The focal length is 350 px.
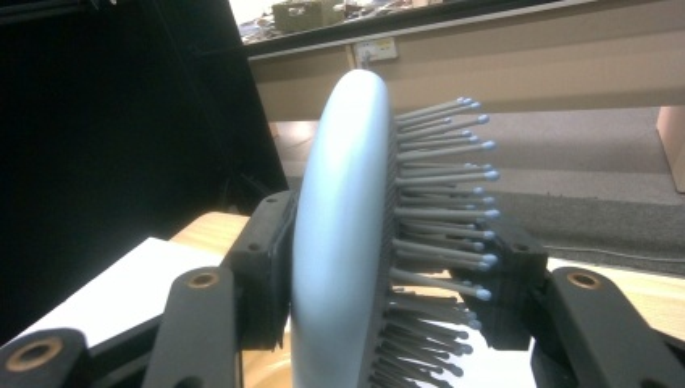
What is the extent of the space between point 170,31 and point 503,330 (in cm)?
137.9

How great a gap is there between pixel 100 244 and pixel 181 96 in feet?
1.943

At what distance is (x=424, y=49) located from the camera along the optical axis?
1410mm

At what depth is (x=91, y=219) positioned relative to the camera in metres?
1.115

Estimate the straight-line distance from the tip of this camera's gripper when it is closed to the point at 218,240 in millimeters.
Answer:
422

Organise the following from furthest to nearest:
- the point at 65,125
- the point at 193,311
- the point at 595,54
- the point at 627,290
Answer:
the point at 595,54
the point at 65,125
the point at 627,290
the point at 193,311

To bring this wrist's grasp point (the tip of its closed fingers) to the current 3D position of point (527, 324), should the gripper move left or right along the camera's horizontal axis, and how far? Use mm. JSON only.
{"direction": "right", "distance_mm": 31}

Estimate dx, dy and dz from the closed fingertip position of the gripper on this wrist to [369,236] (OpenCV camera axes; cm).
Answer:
(-0.3, 0.2, -4.2)

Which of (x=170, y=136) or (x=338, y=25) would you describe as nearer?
(x=338, y=25)

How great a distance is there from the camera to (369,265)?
70 millimetres

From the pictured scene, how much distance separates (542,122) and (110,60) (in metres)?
2.065

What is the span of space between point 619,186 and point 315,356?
174.4 cm

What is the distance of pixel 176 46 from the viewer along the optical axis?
3.931 ft

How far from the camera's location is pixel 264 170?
56.79 inches

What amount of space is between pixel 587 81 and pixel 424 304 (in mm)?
1514

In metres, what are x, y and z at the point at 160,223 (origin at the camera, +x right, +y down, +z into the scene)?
(-0.677, 0.113, 1.308)

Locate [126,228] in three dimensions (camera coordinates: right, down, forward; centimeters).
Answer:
(-74.5, 12.1, 121.0)

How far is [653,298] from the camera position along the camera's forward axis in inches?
10.64

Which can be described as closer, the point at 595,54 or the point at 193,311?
the point at 193,311

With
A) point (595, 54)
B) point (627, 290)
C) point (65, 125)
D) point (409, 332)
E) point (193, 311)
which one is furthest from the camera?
point (595, 54)

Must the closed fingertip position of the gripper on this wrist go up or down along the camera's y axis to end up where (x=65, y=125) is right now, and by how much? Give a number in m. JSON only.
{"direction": "up", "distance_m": 0.211}

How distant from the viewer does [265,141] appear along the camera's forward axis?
4.469 feet

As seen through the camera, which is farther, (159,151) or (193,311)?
(159,151)

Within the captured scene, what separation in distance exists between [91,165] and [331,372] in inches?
51.36

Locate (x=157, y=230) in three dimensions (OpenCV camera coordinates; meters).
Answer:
(-0.685, 0.136, 1.300)

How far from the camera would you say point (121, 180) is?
3.877 ft

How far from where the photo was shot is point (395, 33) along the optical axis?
103.3cm
